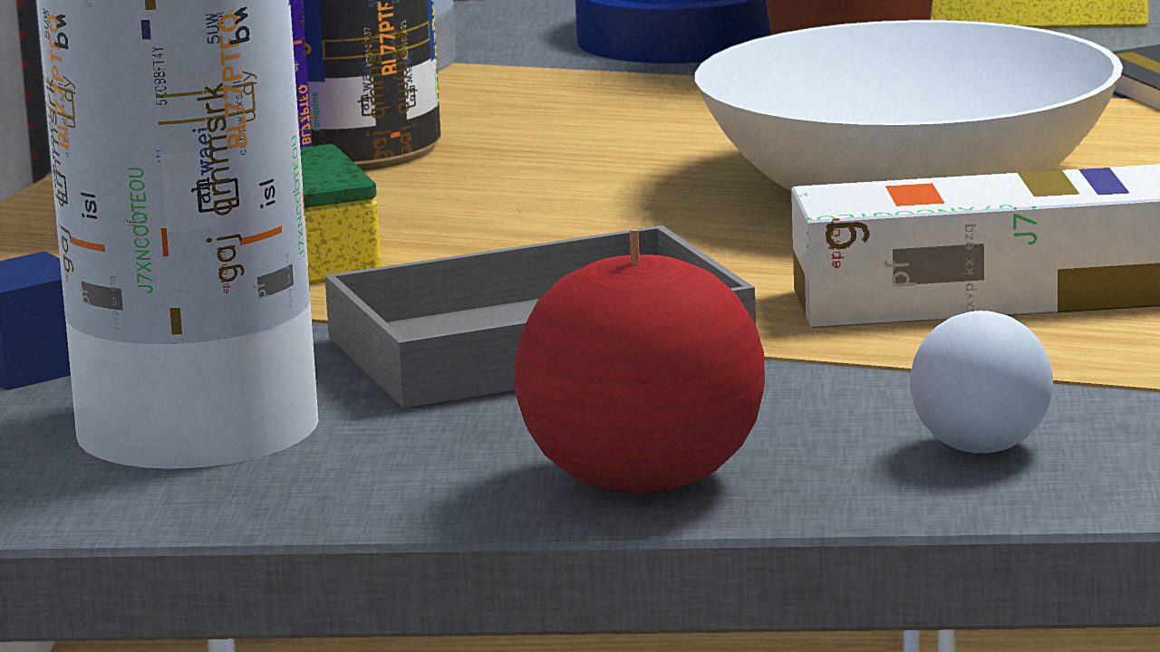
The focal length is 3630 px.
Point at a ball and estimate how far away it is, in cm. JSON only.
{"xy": [981, 382], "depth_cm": 106.5}
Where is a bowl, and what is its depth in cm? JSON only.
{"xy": [907, 91], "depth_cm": 140.9}
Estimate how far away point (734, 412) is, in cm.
104.5
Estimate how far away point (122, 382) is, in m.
1.103
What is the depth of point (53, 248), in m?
1.334
